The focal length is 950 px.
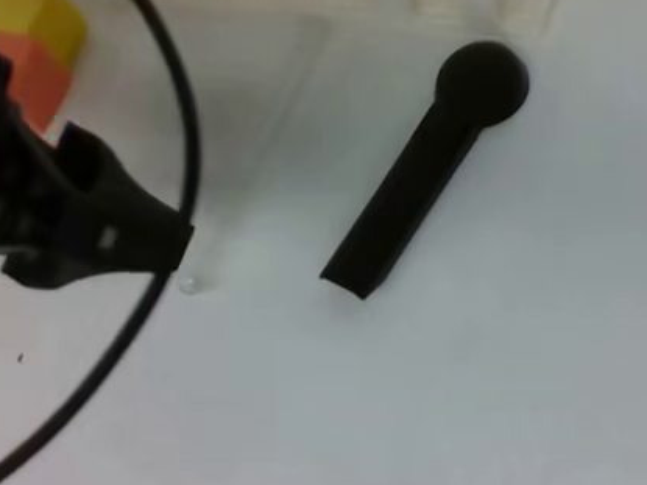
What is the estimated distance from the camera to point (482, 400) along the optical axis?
1.271 ft

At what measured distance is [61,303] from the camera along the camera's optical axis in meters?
0.464

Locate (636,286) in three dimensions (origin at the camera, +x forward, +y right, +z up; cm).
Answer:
(39.0, 13.0, -1.8)

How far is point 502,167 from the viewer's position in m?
0.430

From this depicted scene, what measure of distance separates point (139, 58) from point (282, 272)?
6.17 inches

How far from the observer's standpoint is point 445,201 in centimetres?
43.0

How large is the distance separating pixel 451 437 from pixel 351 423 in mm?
43

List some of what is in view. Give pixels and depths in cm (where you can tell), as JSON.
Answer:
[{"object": "yellow-and-orange block", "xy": [35, 39], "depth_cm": 47.4}, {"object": "round knob", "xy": [482, 84], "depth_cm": 43.9}, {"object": "black cable", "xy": [187, 125]}, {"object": "test tube", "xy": [262, 156], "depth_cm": 46.8}]

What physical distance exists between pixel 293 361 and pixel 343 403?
31 mm

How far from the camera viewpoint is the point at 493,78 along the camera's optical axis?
439 millimetres

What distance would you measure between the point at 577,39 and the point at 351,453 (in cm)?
22.0

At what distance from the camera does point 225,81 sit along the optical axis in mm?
493

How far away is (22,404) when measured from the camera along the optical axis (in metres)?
0.446

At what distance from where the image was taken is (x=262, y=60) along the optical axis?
49.1 cm

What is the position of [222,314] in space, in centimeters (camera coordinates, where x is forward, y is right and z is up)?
(43.7, -4.7, -3.3)
